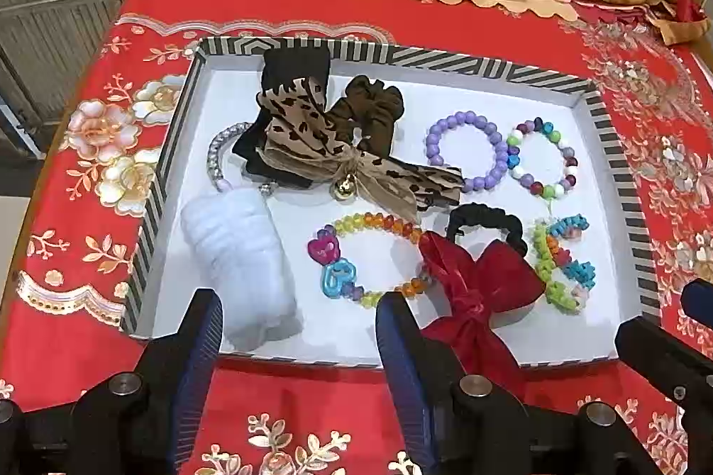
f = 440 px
Counting pixel columns from the left edge, does the black scrunchie @ (470, 214) come before the middle column?
A. yes
B. no
B

Scanning the image column by column from right to left, which do you reach first, the leopard bow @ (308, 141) or the black scrunchie @ (470, 214)?
A. the leopard bow
B. the black scrunchie
B

